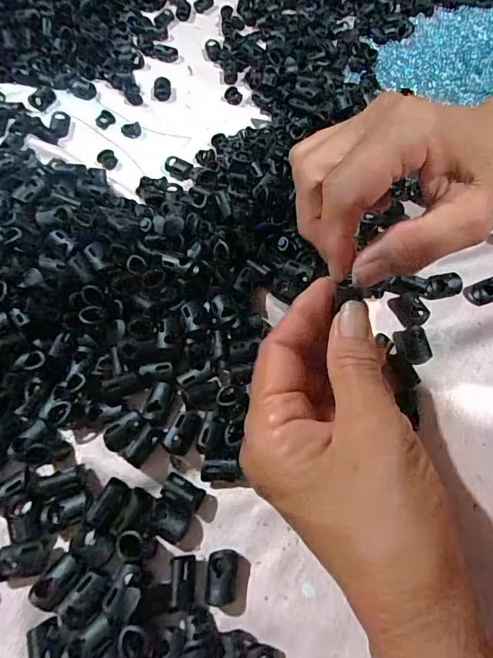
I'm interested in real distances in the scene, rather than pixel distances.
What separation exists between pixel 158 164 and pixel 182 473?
21.2 cm

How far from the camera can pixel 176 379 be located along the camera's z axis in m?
0.26

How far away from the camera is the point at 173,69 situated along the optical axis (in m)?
0.37

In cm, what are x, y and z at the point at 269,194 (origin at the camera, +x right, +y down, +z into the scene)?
(1.5, -8.8, 27.5)

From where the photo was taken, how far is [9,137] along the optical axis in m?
0.34

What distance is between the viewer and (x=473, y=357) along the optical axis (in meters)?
0.25

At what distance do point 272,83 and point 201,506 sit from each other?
0.986 ft

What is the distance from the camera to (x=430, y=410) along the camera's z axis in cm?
24.2

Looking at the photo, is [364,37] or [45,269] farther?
[364,37]

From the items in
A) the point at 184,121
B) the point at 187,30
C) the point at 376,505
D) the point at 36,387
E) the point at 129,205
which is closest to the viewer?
the point at 376,505

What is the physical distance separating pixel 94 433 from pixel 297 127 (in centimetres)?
23.7

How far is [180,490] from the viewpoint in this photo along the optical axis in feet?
0.78

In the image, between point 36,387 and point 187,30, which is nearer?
point 36,387

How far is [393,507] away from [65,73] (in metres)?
0.41

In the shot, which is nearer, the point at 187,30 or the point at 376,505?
the point at 376,505

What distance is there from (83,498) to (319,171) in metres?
0.19

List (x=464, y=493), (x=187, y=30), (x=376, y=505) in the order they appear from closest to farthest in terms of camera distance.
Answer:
(x=376, y=505) → (x=464, y=493) → (x=187, y=30)

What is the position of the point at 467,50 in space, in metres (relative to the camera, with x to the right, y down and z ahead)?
(0.186, -0.233, 0.313)

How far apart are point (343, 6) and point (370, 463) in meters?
0.41

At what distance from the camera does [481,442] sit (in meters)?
0.23

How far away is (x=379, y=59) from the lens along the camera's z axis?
332mm

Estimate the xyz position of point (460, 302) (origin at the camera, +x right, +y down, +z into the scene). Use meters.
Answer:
(0.134, -0.017, 0.261)

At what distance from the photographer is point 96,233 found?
11.00 inches
